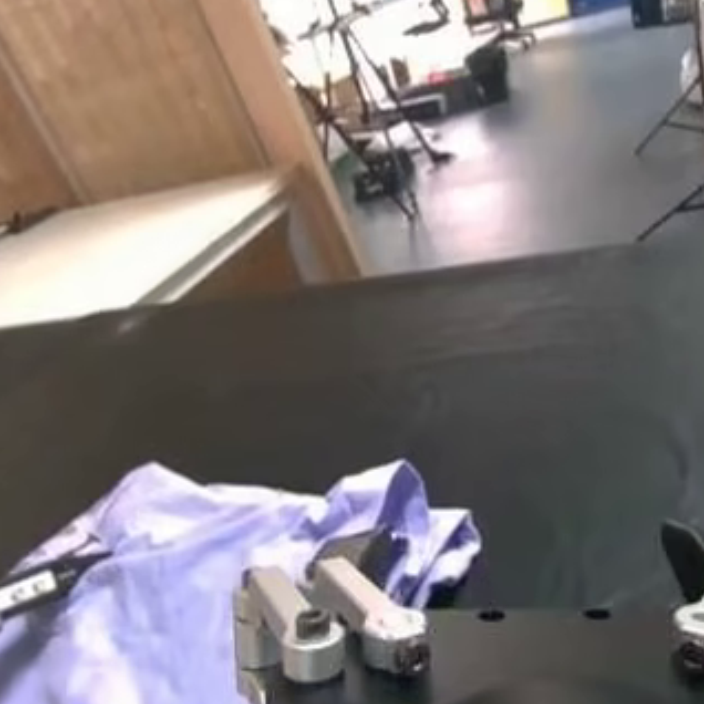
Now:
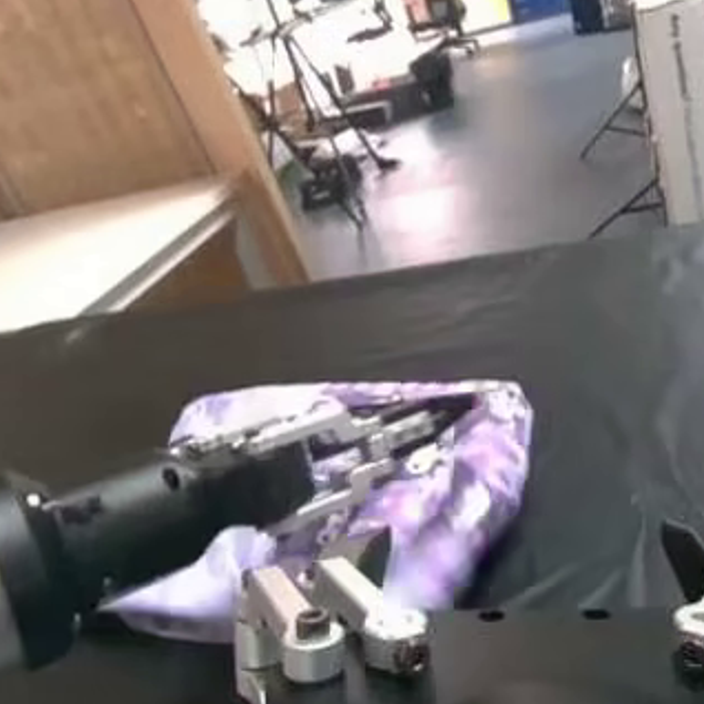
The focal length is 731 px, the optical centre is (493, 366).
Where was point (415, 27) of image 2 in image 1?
[471, 20]
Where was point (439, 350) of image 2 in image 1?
[489, 353]
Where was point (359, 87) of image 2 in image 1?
[415, 80]
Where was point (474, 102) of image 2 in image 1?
[529, 96]
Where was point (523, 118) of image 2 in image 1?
[579, 113]
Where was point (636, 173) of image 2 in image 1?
[693, 170]
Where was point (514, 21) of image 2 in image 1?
[572, 14]
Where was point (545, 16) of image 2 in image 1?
[603, 9]
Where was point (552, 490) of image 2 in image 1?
[603, 507]
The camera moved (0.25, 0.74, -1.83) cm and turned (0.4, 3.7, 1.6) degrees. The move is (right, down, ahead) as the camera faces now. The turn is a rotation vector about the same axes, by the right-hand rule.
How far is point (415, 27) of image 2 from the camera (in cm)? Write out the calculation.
In image 1: (471, 20)
Lens distortion: small
Corrected for the turn = (471, 20) rotated by (-0.4, -3.7, -1.6) degrees = (414, 26)
Disparity in x = 414 - 415 = -1 px, too small to triangulate
Depth ≈ 583.7 cm
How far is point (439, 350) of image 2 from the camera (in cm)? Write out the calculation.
In image 1: (489, 353)
Lens distortion: small
Corrected for the turn = (489, 353) rotated by (-0.4, -3.7, -1.6) degrees = (441, 359)
Disparity in y = 359 - 350 = 9 px, too small to triangulate
Depth ≈ 59.4 cm
